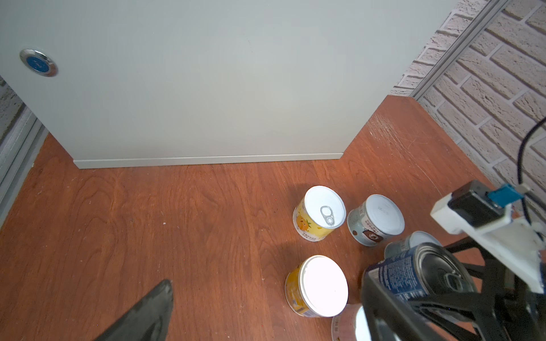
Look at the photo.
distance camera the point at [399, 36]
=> 266 mm
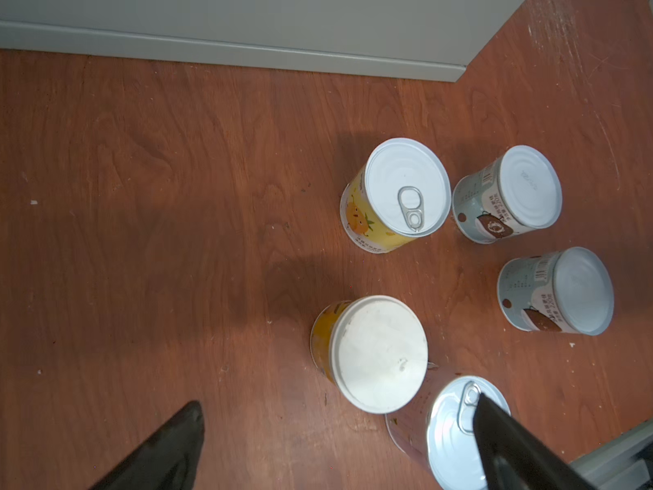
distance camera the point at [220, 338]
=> 215 mm
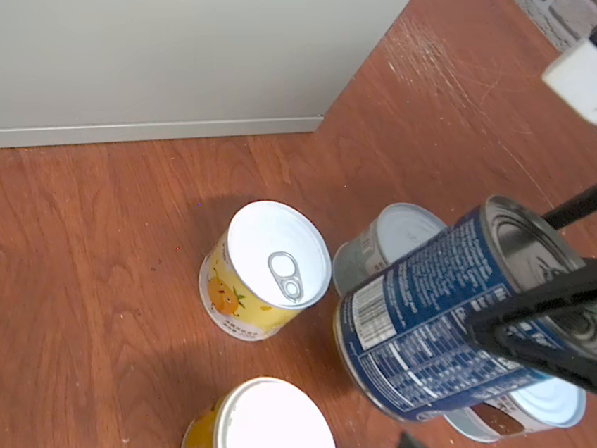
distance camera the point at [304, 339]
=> 385 mm
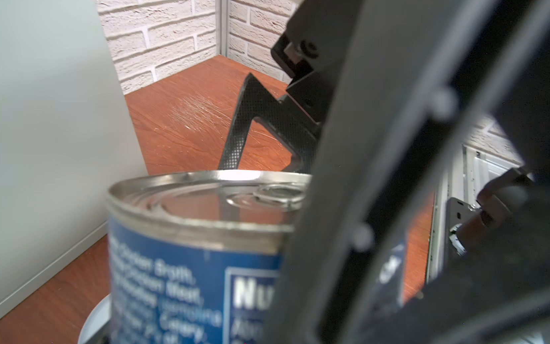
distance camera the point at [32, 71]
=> 160 mm
